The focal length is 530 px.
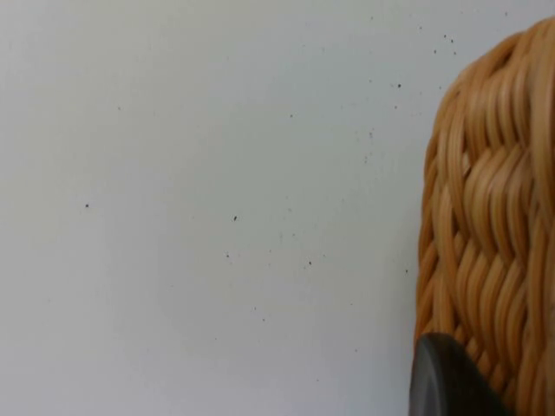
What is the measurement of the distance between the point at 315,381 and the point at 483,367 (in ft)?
0.302

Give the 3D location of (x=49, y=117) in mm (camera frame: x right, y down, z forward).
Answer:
(-73, -32, 170)

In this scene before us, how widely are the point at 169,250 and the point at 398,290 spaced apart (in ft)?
0.337

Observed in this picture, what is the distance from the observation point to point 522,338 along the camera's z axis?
12.4 centimetres

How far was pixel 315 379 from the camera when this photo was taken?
0.715ft

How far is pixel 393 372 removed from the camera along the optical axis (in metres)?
0.235

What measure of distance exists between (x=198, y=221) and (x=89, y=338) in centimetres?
5.3

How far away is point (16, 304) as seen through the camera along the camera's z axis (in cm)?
16.9

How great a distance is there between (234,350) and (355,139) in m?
0.096

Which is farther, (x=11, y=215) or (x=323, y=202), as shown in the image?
(x=323, y=202)

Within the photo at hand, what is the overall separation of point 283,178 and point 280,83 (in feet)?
0.118

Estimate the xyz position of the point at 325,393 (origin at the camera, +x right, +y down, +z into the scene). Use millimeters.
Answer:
(18, 73, 221)

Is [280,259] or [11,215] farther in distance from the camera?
[280,259]

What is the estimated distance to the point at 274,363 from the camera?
0.686ft

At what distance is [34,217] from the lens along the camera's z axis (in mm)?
170

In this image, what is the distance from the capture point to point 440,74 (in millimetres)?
232

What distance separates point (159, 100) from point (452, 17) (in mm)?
134

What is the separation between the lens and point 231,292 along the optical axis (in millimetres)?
200

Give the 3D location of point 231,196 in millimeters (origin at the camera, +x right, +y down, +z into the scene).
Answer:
(-18, -8, 196)

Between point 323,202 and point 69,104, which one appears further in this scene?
point 323,202

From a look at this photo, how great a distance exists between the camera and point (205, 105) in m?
0.190
